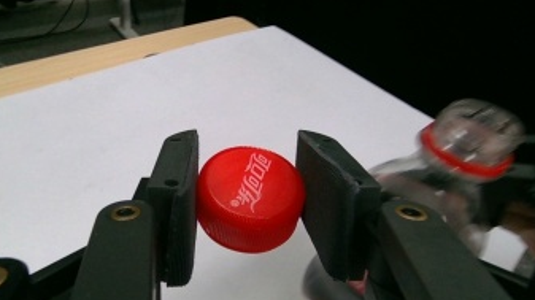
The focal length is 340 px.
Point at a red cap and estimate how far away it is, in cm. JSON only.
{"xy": [250, 197], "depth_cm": 9.6}
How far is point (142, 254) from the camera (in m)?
0.061
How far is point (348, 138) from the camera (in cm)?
44.4
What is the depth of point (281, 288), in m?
0.290
